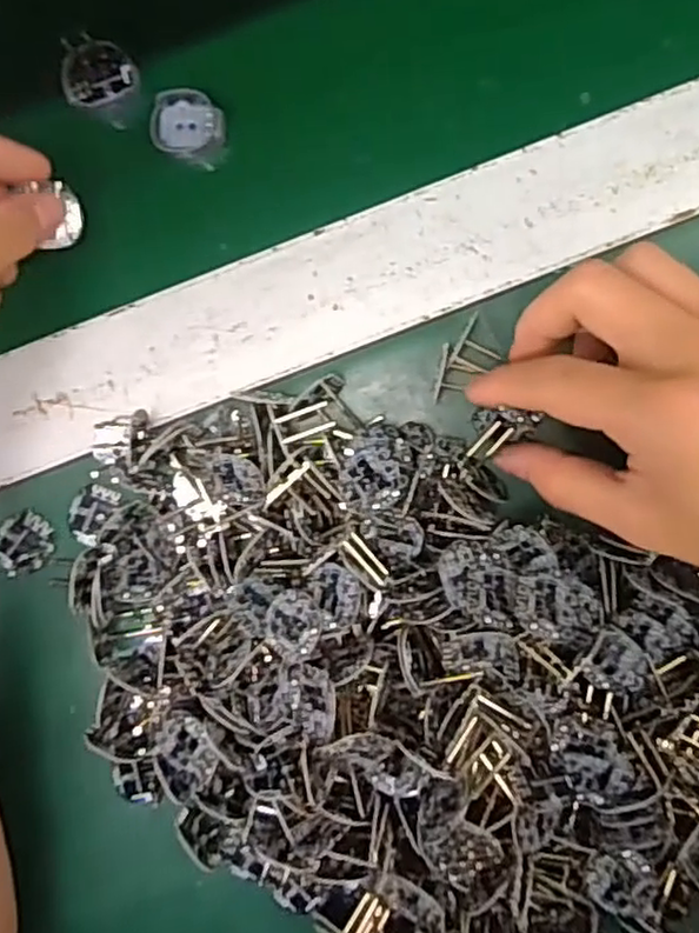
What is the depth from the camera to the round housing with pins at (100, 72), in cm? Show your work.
Opposite edges: (60, 73), (139, 73)
Physical span across the view ≈ 3.2 cm
Span in pixels = 139 − 60 = 79 px
Focal length ≈ 790 px
Distance from the camera = focal length × physical span / span in pixels = 790 × 3.2 / 79 = 32.0 cm
